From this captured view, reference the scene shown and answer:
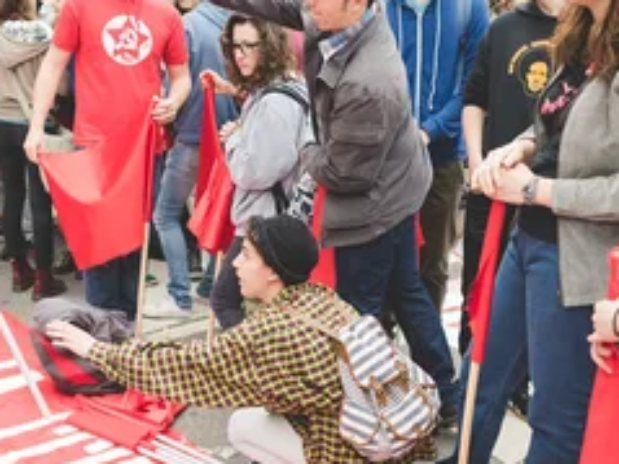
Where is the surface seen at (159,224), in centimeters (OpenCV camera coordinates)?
(-97, -5, 591)

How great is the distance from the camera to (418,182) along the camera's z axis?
392cm

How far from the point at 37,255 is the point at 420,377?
3.40 meters

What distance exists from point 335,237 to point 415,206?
37 cm

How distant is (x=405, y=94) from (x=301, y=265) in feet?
2.82

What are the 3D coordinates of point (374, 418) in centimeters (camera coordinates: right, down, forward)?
(24, 68, 332)

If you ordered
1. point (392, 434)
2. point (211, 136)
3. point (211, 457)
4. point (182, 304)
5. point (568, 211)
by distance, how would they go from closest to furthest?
point (568, 211) → point (392, 434) → point (211, 457) → point (211, 136) → point (182, 304)

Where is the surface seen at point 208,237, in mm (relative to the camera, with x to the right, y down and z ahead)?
(-537, 31, 4848)

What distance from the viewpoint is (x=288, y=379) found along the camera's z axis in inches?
131

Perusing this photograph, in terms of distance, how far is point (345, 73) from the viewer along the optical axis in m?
3.67

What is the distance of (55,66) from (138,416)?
215 centimetres

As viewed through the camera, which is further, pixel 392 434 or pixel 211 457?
pixel 211 457

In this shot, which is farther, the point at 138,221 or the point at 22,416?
the point at 138,221

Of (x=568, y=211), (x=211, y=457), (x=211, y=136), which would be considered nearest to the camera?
(x=568, y=211)

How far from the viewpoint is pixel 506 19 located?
166 inches

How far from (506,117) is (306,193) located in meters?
0.98

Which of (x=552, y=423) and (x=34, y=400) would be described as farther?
(x=34, y=400)

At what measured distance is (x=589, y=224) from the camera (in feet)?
9.42

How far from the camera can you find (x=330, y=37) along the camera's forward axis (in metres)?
3.71

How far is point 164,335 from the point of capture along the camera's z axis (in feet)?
18.3

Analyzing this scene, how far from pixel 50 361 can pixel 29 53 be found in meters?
2.44

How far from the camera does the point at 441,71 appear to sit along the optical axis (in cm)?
506

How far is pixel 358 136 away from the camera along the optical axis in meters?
3.64
